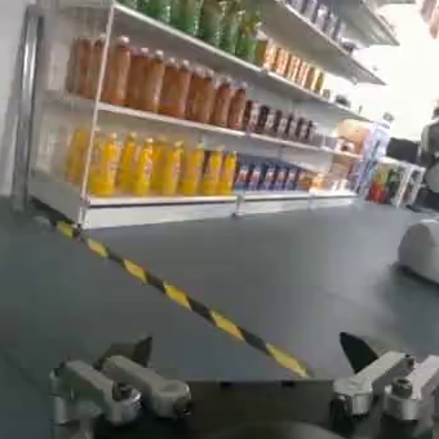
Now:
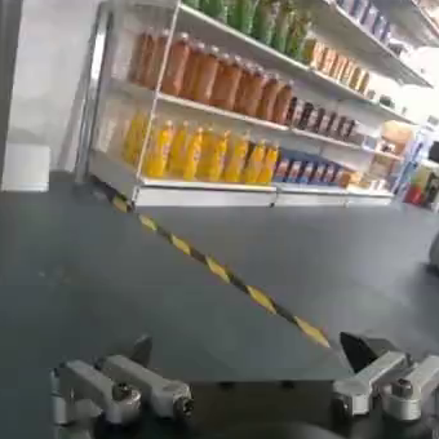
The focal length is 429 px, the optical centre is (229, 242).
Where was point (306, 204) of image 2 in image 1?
[269, 211]
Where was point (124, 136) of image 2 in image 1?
[66, 152]
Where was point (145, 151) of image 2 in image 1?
[89, 168]
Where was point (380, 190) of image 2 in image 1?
[342, 190]
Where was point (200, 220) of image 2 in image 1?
[157, 238]
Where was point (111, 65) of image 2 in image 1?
[46, 75]
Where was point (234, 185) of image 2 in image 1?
[191, 197]
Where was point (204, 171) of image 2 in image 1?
[158, 184]
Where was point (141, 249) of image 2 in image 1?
[88, 280]
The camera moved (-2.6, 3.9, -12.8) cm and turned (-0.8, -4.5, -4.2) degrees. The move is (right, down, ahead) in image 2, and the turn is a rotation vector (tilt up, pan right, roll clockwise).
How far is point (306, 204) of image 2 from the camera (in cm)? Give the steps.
Same point in image 1: (269, 211)
Lens distortion: small
Corrected for the turn = (269, 211) rotated by (0.8, 4.5, 4.2) degrees = (306, 209)
Shift in y = 209 − 204 = 5 px, too small to triangulate
Estimated depth ≈ 283.6 cm
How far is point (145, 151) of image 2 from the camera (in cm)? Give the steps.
Same point in image 1: (89, 168)
Lens distortion: small
Corrected for the turn = (89, 168) rotated by (0.8, 4.5, 4.2) degrees = (131, 155)
Shift in x = 131 − 145 = -14 px
Pixels from centre = 131 − 229 = -98 px
Depth = (focal length × move right − pixels from centre × move ahead) / shift = (429 × (-2.6) − (-98) × (-12.8)) / (-14) = (-1115.4 − 1254.4) / (-14) = -2369.8 / (-14) = 169.3 cm
